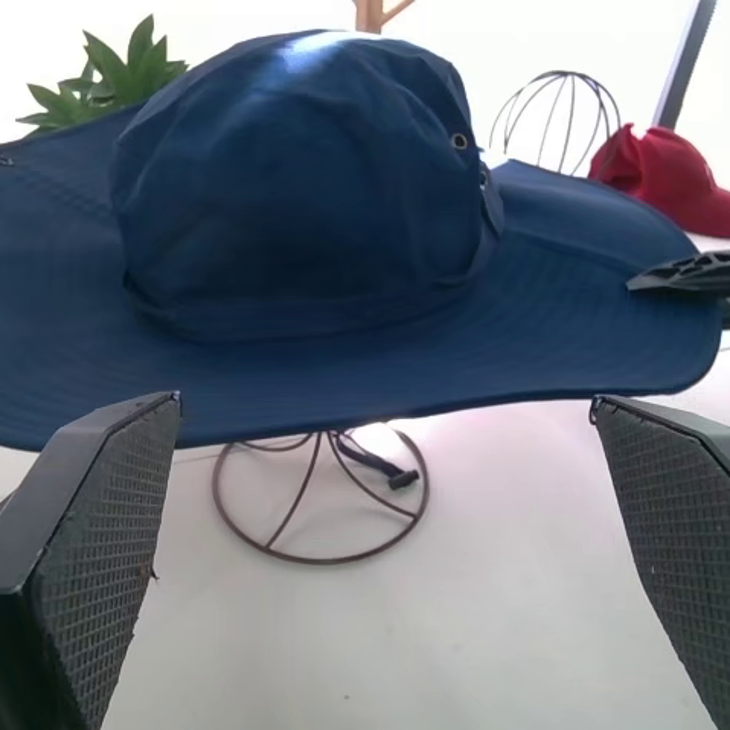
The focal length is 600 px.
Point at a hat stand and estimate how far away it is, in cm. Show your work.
Position in the image: (401, 480)
Edge pixels: (218, 512), (428, 486)
Span in pixels = sqrt((428 - 218)^2 + (512 - 486)^2) = 212 px
Physical span ≈ 14.6 cm
Depth = focal length * physical span / span in pixels = 600 * 14.6 / 212 = 41.3 cm
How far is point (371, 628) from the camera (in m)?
0.335
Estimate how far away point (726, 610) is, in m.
0.071
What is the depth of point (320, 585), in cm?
35.8
